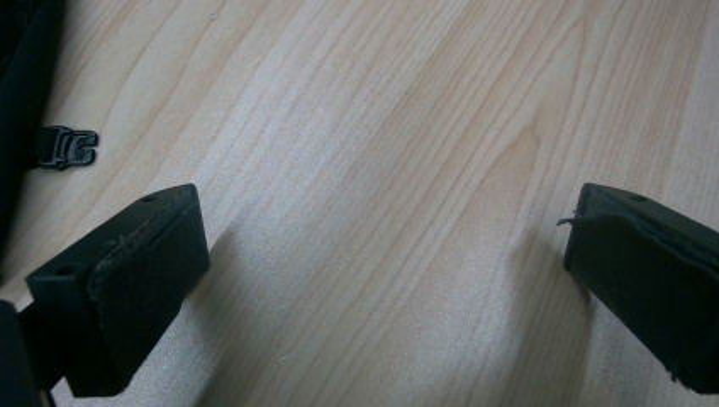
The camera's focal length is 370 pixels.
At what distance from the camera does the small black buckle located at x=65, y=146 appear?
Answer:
Approx. 106mm
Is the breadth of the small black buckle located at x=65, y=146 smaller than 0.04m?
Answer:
Yes
